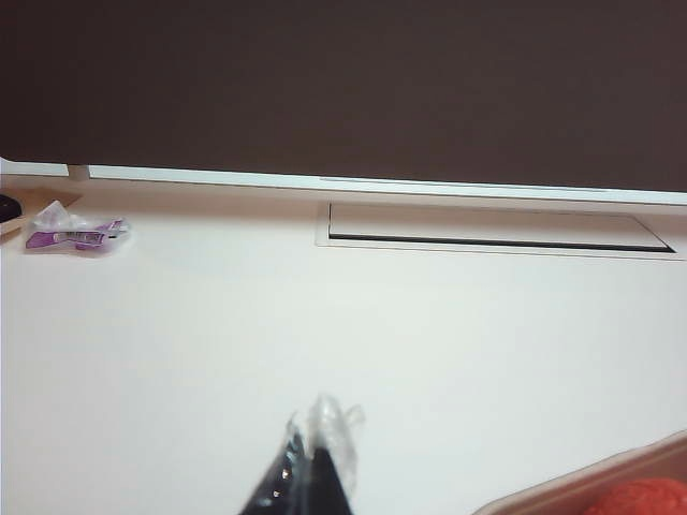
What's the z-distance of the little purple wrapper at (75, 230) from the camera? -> Maybe 47.5 centimetres.
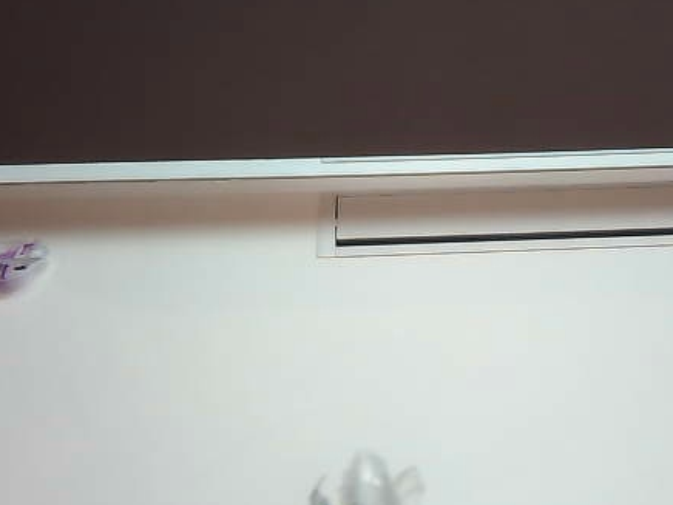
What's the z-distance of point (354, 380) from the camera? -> Maybe 37.9 centimetres.
